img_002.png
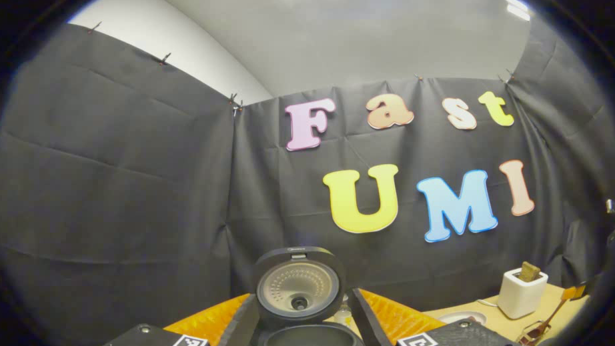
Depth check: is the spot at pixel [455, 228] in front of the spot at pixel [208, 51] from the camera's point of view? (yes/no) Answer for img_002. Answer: Yes
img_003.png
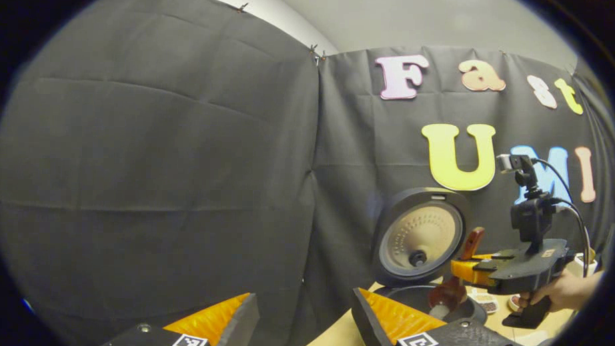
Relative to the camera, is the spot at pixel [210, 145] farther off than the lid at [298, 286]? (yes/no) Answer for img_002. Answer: Yes
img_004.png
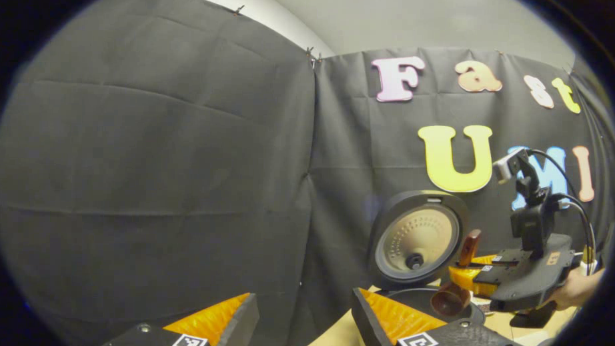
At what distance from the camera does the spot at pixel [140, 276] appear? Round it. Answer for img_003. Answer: The distance between the lens and the spot at pixel [140, 276] is 40 cm.
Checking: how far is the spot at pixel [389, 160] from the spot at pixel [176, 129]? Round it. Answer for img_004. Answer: The segment joining the spot at pixel [389, 160] and the spot at pixel [176, 129] has a length of 87 cm.
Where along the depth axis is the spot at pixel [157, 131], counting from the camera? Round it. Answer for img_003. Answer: Looking through the camera, the spot at pixel [157, 131] is about 51 cm away.
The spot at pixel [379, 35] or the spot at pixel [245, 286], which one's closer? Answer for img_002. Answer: From the camera's viewpoint, the closer of the spot at pixel [245, 286] and the spot at pixel [379, 35] is the spot at pixel [245, 286].
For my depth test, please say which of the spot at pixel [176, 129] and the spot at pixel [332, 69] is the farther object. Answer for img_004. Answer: Of the spot at pixel [176, 129] and the spot at pixel [332, 69], the more remote from the camera is the spot at pixel [332, 69].
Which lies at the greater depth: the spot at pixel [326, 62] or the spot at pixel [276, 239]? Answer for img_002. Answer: When the spot at pixel [326, 62] and the spot at pixel [276, 239] are compared by camera distance, the farther is the spot at pixel [326, 62].
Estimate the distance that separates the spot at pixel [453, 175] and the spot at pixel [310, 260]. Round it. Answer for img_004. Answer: The distance from the spot at pixel [453, 175] to the spot at pixel [310, 260] is 82 cm.
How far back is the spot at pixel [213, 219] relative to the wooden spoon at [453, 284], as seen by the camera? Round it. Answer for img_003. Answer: The difference in camera distance, the spot at pixel [213, 219] minus the wooden spoon at [453, 284], is 37 cm.
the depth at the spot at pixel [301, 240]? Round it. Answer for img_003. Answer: The spot at pixel [301, 240] sits 94 cm from the camera.
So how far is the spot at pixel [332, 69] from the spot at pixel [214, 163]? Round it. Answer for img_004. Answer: The vector from the spot at pixel [332, 69] to the spot at pixel [214, 163] has a length of 99 cm.
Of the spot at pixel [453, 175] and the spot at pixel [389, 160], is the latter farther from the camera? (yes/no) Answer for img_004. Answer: Yes
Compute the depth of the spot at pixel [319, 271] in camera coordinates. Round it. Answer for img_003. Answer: The spot at pixel [319, 271] is at a depth of 98 cm.
